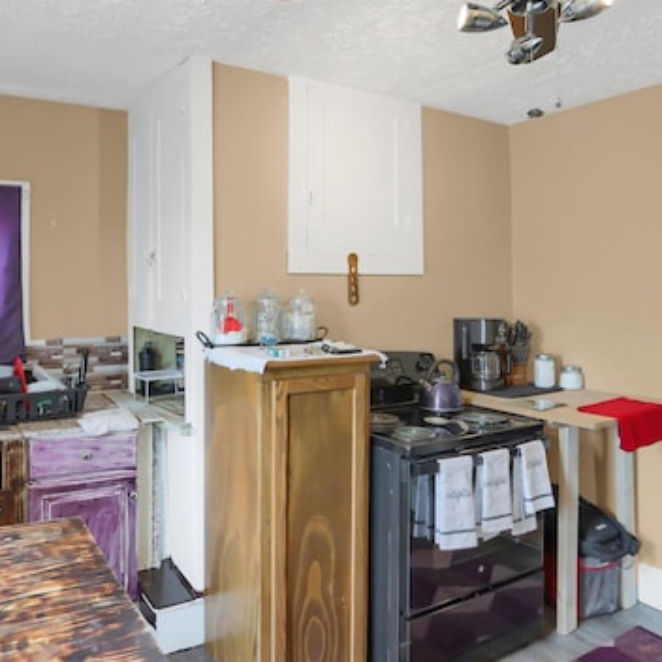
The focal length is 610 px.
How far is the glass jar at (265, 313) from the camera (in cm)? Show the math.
Endpoints: (268, 289), (267, 345)
Actual size ≈ 23.7 cm
Size in the image = √((268 − 267)² + (345 − 289)²) = 56 px
Distance from the camera = focal length × actual size ÷ size in the image = 610 × 23.7 ÷ 56 = 258.2 cm
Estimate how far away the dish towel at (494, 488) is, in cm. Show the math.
Endpoints: (491, 450), (495, 536)
Actual size ≈ 32.4 cm
Size in the image = √((495 − 491)² + (536 − 450)²) = 86 px
Distance from the camera = focal length × actual size ÷ size in the image = 610 × 32.4 ÷ 86 = 229.8 cm
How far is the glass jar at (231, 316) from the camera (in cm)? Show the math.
Endpoints: (229, 294), (229, 345)
Actual size ≈ 20.4 cm
Size in the image = 345 − 294 = 51 px
Distance from the camera = focal length × actual size ÷ size in the image = 610 × 20.4 ÷ 51 = 244.0 cm
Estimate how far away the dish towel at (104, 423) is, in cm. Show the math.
Endpoints: (78, 425), (136, 417)
Actual size ≈ 24.4 cm
Size in the image = √((136 − 78)² + (425 − 417)²) = 59 px
Distance from the camera = focal length × actual size ÷ size in the image = 610 × 24.4 ÷ 59 = 252.3 cm
